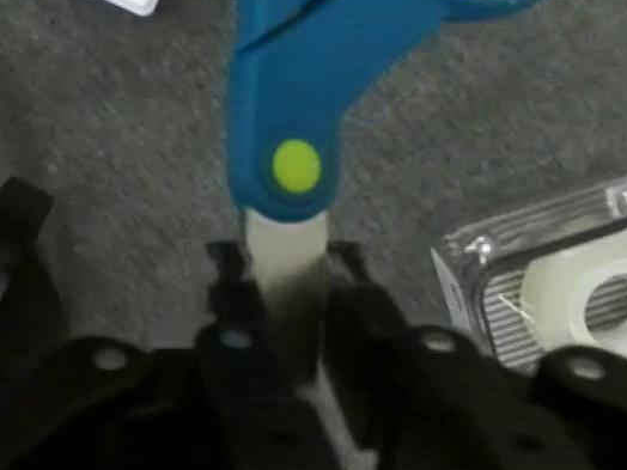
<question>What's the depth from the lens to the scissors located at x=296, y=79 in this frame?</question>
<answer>14.8 centimetres</answer>
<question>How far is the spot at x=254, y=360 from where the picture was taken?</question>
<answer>12.3 centimetres</answer>
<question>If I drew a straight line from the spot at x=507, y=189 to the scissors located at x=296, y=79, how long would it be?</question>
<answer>18.3 centimetres</answer>
